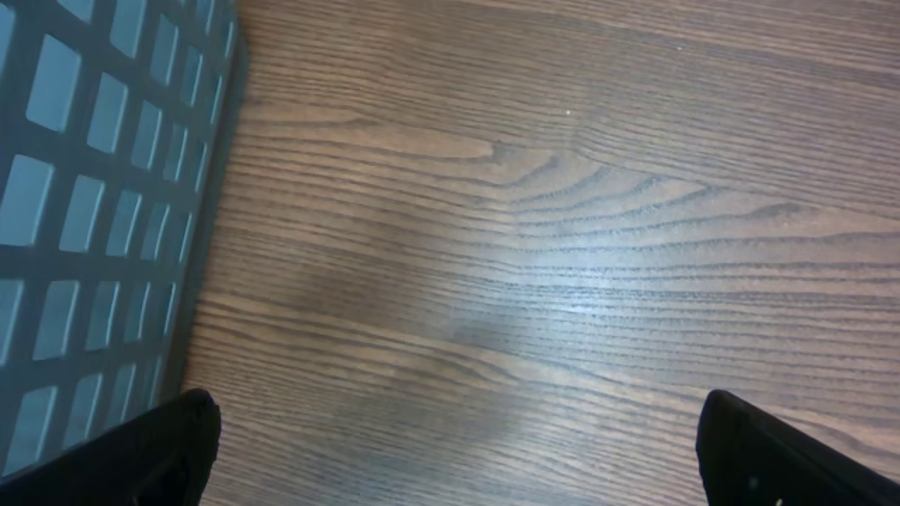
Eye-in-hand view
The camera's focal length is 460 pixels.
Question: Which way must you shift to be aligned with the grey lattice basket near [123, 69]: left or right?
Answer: Confirmed: left.

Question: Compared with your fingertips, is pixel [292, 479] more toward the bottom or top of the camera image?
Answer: Pixel [292, 479] is nearer the bottom of the camera image than the fingertips.

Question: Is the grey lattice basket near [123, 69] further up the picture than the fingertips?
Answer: Yes.

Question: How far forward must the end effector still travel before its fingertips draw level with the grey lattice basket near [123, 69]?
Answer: About 10.4 cm.

